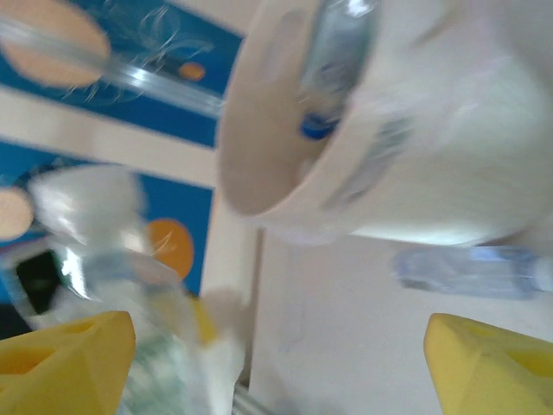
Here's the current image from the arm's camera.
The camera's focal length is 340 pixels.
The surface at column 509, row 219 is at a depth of 340 millimeters.
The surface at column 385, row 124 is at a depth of 202 millimeters.
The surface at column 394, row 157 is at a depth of 221 millimeters.
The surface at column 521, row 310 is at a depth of 356 millimeters.
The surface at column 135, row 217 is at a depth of 164 millimeters.
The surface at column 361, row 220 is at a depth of 259 millimeters.
